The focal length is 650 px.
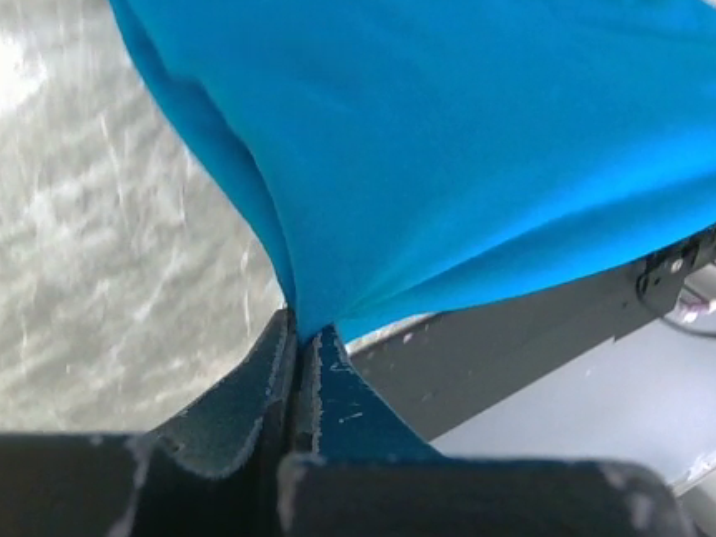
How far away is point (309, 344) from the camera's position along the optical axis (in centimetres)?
12.2

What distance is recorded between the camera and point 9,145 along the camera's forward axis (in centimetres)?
22.4

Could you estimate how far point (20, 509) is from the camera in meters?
0.031

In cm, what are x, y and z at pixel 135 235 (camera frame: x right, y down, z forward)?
(-9.3, -1.4, 26.9)

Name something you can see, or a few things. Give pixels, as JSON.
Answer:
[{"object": "cloth", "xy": [467, 112]}]

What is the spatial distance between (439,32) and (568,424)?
1.459 feet

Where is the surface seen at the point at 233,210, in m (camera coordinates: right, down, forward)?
(-0.055, -0.026, 0.286)

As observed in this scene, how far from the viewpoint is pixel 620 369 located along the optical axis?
1.876 feet

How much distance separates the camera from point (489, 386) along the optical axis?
1.549ft

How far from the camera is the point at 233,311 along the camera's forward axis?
320 mm

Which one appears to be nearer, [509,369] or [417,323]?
[417,323]

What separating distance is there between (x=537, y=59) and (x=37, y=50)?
0.173 metres

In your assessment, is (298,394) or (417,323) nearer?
(298,394)

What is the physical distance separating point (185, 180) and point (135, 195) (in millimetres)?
21

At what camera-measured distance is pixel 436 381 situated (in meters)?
0.434

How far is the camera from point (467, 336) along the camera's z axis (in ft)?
1.392

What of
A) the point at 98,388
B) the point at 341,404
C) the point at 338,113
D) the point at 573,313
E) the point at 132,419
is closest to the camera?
the point at 341,404

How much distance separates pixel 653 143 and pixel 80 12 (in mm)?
193
